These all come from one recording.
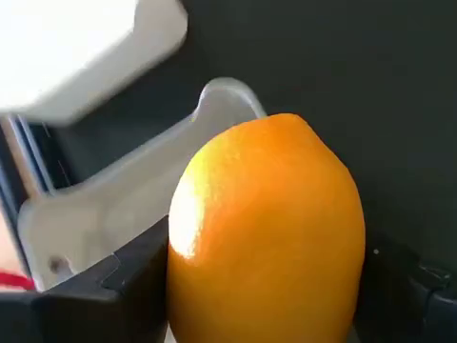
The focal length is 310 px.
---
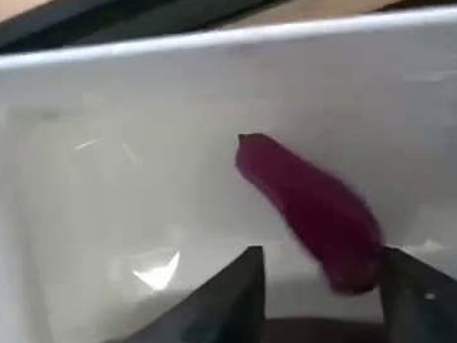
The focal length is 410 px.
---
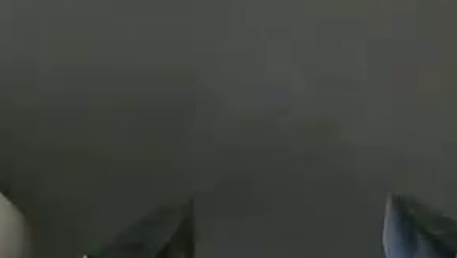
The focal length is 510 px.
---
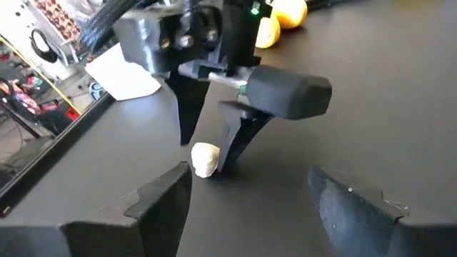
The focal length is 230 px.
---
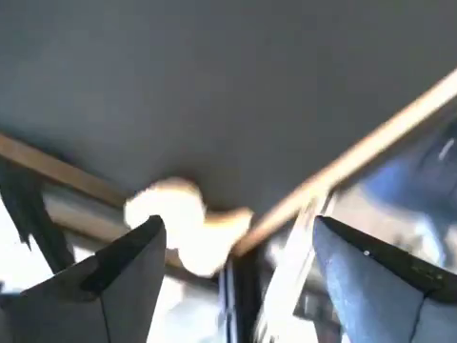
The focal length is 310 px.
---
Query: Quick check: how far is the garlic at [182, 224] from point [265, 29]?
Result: 6 in
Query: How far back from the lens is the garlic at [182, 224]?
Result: 10 in
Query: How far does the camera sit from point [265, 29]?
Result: 7 in
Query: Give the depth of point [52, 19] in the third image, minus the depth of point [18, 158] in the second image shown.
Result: 2 in
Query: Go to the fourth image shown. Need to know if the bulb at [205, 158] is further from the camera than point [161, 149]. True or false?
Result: false
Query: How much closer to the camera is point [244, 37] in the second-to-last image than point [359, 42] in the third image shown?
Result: 2 in
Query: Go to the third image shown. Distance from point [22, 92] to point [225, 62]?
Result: 3 in
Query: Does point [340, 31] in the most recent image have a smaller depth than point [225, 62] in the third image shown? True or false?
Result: true
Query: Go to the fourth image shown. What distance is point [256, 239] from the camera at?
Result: 6 in
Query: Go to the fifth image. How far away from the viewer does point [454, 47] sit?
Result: 8 in
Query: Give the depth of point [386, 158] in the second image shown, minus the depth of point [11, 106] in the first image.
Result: -5 in
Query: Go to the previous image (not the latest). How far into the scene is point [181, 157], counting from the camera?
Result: 10 in
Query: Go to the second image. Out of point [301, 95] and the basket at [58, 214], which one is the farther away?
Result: the basket at [58, 214]
